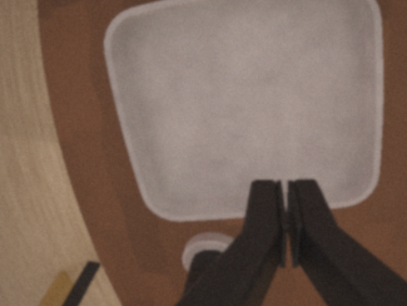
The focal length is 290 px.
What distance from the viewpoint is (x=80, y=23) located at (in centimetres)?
30.8

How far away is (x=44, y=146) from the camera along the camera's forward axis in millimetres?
1563

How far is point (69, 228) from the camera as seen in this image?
1801 mm

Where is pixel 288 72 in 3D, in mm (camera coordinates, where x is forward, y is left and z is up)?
(288, -86, 84)

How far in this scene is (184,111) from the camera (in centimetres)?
32.6

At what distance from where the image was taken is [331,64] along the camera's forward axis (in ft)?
0.90

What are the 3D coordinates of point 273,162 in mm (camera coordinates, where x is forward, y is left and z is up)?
(332, -81, -11)

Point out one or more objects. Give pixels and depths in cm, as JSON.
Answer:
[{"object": "tray", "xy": [249, 94], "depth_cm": 30.6}]

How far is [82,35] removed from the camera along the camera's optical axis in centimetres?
31.4

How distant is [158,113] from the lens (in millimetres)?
333

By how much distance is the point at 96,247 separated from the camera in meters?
0.45
